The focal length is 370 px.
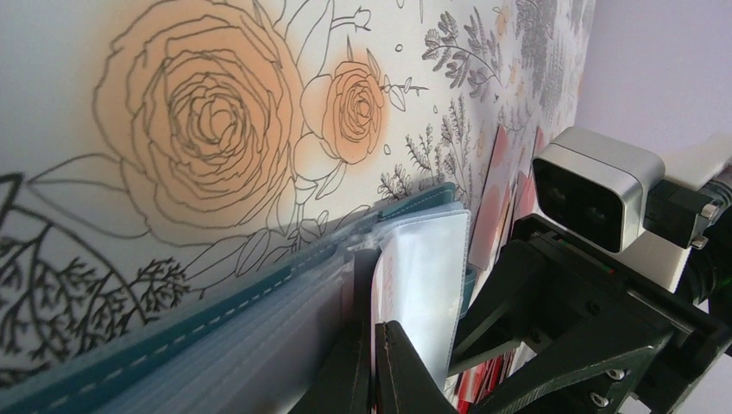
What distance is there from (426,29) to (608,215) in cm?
9.8

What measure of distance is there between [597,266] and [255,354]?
0.552 ft

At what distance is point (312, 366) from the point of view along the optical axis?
9.6 cm

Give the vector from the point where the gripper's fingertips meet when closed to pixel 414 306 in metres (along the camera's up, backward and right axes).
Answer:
(-0.002, -0.041, 0.015)

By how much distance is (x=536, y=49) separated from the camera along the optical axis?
0.284m

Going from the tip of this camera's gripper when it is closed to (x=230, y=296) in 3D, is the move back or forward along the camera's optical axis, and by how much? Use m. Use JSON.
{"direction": "back", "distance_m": 0.023}

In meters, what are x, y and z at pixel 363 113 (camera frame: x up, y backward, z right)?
(0.025, -0.101, -0.001)

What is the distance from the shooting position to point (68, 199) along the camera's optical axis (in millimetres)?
47

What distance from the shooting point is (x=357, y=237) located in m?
0.107

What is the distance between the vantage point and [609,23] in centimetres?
68.9

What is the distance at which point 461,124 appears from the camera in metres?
0.167

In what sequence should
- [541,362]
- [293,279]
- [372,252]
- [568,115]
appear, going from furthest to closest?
[568,115]
[541,362]
[372,252]
[293,279]

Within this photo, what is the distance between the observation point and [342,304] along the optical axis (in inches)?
4.04

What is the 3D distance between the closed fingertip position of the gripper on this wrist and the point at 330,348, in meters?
0.015

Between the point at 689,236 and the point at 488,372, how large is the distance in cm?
21.8

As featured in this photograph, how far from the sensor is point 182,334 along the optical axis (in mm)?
65

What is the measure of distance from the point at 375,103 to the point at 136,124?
0.214ft

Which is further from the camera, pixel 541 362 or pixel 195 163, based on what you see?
pixel 541 362

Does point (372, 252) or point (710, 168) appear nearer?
point (372, 252)

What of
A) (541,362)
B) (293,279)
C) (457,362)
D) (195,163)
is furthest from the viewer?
(457,362)

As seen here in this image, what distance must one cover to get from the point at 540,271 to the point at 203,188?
0.555 ft

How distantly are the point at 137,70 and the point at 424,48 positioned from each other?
0.310 feet

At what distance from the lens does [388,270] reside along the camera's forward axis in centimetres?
11.7

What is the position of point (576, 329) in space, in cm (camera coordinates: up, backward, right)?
(-5.2, -15.7, 8.8)

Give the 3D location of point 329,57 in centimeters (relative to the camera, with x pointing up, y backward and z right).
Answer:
(3.4, -8.5, -0.9)

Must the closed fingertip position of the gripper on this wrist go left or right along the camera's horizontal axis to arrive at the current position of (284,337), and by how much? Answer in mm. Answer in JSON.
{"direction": "left", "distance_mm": 20}

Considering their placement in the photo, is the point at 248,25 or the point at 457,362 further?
the point at 457,362
